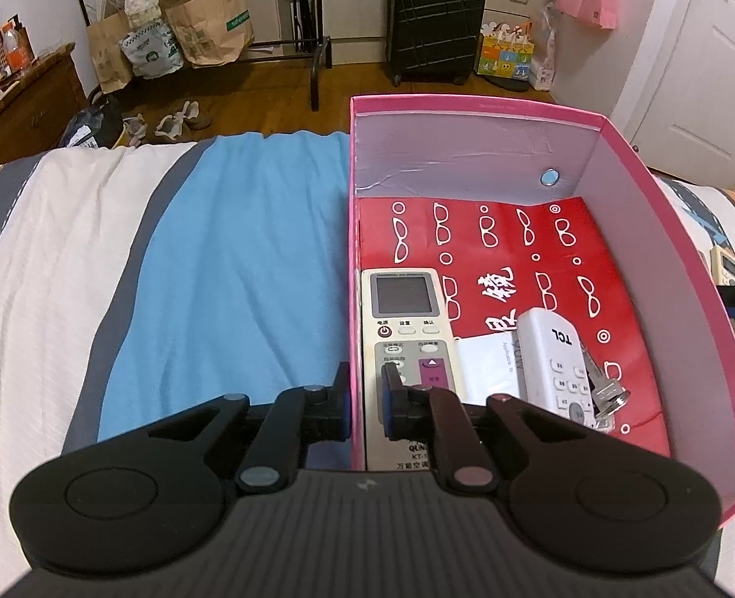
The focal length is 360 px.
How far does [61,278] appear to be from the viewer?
0.859 feet

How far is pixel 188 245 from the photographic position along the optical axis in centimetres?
28.5

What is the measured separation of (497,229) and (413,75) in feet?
4.22

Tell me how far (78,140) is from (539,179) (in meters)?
0.94

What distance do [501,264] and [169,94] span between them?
1608 millimetres

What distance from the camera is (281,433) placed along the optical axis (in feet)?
0.24

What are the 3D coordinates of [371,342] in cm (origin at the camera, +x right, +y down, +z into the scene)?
(0.2, 2.4, 20.0)

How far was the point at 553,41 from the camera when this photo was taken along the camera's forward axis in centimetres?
114.2

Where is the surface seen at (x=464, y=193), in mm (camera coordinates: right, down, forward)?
(81, -88, 289)

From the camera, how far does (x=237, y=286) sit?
26.5 centimetres

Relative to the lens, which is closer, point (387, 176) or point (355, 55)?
point (387, 176)

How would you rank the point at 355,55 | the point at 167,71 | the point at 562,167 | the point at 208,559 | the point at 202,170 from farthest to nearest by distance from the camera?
1. the point at 355,55
2. the point at 167,71
3. the point at 202,170
4. the point at 562,167
5. the point at 208,559

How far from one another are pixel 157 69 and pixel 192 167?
3.700ft

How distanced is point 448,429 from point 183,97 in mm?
1629

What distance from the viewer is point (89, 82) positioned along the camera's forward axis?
37.98 inches

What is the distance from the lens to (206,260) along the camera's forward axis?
0.28 m

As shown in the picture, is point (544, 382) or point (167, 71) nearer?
point (544, 382)

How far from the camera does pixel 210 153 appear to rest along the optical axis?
0.36m

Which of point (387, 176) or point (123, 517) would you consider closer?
point (123, 517)

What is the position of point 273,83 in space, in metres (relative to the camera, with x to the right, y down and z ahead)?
(-0.381, -0.869, 1.259)

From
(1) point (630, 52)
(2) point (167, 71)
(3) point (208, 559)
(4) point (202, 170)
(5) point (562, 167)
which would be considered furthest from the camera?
(2) point (167, 71)

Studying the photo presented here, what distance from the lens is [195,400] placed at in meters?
0.22

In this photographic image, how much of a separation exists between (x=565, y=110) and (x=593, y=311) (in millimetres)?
151
